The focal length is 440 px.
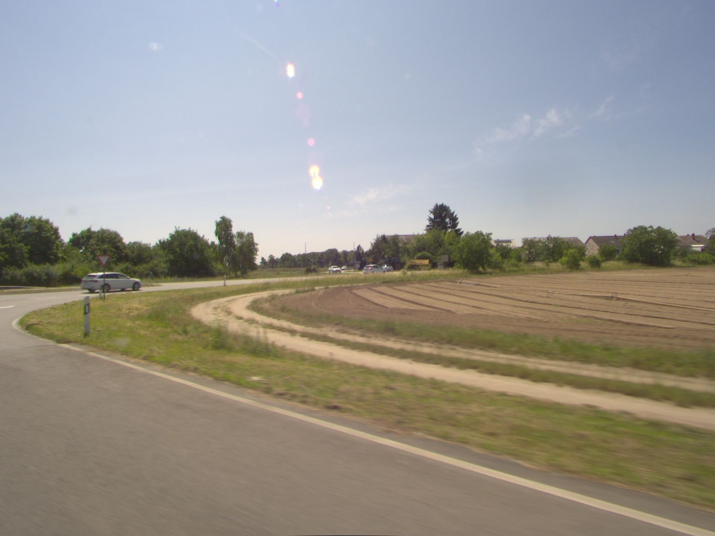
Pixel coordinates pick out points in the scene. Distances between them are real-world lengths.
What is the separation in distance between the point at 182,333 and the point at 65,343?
367 cm

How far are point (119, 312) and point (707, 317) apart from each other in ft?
72.5

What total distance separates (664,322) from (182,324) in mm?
14620

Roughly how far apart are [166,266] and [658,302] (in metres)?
71.7

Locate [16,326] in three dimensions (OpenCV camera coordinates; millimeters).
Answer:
(-10433, 1717, 13034)

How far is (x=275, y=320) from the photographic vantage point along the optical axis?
16119 millimetres

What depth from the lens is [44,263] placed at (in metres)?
59.0

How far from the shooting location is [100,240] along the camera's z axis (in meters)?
77.5

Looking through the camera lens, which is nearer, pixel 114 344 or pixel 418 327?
pixel 114 344

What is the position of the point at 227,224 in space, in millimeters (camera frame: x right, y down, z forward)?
(-21503, -6988, 71615)

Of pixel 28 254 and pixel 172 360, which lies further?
pixel 28 254

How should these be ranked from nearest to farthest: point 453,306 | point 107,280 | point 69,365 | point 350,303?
point 69,365 → point 453,306 → point 350,303 → point 107,280

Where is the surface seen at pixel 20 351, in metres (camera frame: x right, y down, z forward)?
(-6.75, 1.61, 8.54)

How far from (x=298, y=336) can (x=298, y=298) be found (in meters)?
13.9

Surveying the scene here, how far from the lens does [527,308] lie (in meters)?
19.3

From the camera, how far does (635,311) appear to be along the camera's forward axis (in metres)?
17.2

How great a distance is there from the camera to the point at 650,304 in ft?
67.2

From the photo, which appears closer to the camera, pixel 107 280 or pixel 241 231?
pixel 107 280

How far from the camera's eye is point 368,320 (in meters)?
14.1

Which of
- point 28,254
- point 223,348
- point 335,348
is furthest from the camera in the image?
point 28,254

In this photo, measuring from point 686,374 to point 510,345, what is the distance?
125 inches

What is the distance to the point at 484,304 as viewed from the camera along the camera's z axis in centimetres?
2091

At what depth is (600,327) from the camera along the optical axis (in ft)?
40.5
